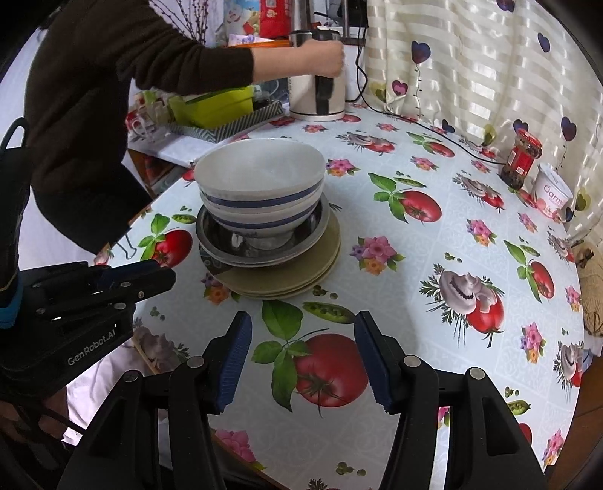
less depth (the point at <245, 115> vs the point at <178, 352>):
the point at <178, 352>
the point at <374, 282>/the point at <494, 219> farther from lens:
the point at <494, 219>
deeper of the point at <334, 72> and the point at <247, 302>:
the point at <334, 72>
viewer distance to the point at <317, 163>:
18.2 cm
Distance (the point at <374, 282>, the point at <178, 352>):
21.3 cm
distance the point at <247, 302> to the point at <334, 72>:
44.5 cm
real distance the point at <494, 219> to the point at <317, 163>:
32.1 cm
